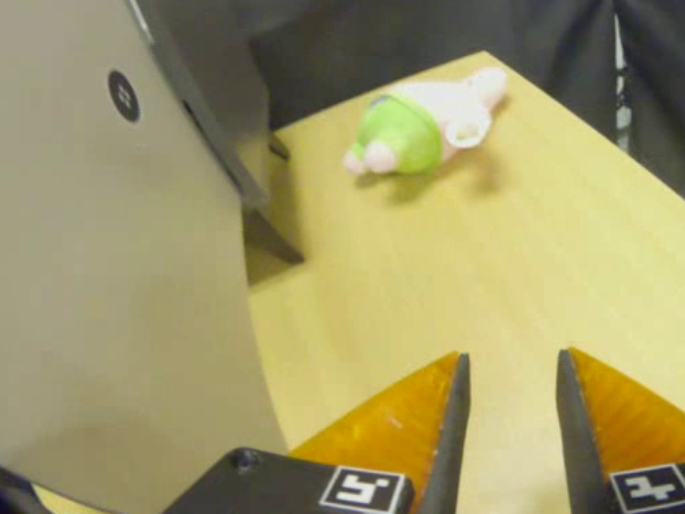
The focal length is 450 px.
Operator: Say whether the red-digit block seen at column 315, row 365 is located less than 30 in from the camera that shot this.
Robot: I don't see a red-digit block.
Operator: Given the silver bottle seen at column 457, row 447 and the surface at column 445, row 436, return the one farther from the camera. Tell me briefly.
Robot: I don't see a silver bottle.
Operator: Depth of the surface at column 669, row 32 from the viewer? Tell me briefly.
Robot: That's 23.2 in.
